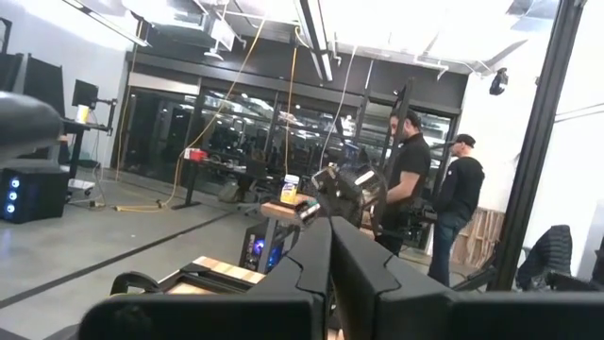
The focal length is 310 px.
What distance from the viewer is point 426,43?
4.11 m

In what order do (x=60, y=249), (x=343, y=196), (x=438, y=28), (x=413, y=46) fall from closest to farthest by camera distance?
(x=343, y=196) < (x=60, y=249) < (x=438, y=28) < (x=413, y=46)

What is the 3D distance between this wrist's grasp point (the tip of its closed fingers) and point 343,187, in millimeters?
471

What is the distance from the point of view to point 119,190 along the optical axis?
462.2cm

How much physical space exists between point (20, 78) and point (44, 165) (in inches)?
36.56

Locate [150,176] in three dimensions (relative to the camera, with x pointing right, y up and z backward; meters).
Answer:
(-2.557, -0.047, -5.070)

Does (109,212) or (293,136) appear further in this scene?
(293,136)

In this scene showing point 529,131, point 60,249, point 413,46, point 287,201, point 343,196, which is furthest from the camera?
point 413,46

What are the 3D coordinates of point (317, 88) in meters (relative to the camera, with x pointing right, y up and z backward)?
(0.216, 1.352, -4.868)

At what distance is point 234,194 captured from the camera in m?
5.03

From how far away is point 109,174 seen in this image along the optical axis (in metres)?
5.02

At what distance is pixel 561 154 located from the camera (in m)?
3.51

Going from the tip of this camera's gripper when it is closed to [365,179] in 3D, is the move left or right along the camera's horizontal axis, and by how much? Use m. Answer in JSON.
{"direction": "right", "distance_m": 0.116}

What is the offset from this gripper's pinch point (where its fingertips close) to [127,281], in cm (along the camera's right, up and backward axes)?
(-39.5, -21.8, -55.2)

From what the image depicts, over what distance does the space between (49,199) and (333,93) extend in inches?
152.56

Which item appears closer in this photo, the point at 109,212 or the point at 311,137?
the point at 109,212

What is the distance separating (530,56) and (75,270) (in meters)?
5.46

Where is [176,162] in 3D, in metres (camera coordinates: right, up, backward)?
(-2.112, 0.171, -5.032)

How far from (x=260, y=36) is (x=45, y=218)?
3.72 meters

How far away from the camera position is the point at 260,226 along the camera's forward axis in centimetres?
267.7

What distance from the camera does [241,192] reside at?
16.561 feet

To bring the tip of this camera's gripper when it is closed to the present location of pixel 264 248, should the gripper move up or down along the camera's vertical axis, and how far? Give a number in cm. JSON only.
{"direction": "down", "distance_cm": 48.1}

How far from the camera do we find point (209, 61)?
4960 mm

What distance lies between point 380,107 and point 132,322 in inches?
198.91

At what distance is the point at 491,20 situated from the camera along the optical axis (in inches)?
130.57

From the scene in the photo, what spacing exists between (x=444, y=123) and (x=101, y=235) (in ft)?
15.77

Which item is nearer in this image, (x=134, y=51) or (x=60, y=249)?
(x=60, y=249)
